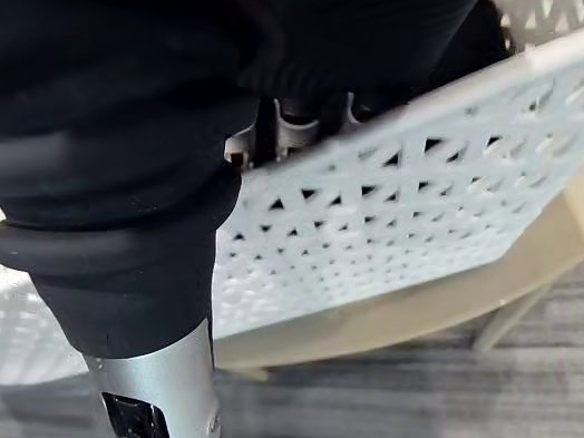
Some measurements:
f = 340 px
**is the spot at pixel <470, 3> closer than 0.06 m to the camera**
No

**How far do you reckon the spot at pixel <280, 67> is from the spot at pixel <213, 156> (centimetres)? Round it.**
3 cm

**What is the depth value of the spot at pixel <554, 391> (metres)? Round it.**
0.52 m

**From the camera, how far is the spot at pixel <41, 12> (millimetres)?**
40 mm

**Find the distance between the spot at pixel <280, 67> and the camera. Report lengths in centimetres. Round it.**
8 cm

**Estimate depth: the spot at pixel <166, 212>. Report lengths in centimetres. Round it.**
6 cm

